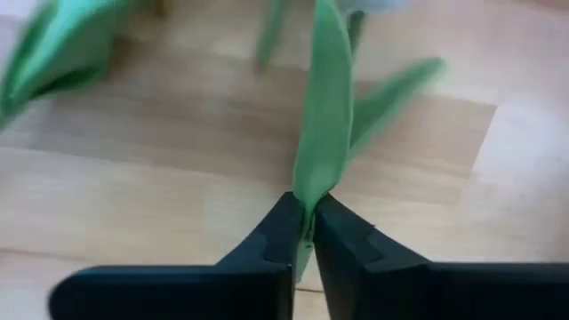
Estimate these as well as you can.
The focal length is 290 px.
**Question:** What is the distance between the surface at (x=496, y=98) and the surface at (x=175, y=127), measured point to point?
**Answer:** 12.4 centimeters

**Question:** What's the camera depth reading for the surface at (x=552, y=175)?
**Answer:** 12.3 centimeters

**Question:** Say the depth of the surface at (x=204, y=60).
**Answer:** 10.3 centimeters

**Question:** is the camera less than 24 centimeters away from the surface at (x=390, y=150)
**Answer:** Yes

**Question:** Let me know the depth of the surface at (x=531, y=45).
**Answer:** 10.4 centimeters

**Question:** Depth estimate for the surface at (x=362, y=224), please.
**Answer:** 7.7 centimeters

**Question:** How far off is the surface at (x=175, y=127) from whoever took this picture?
**Answer:** 11.1 centimeters

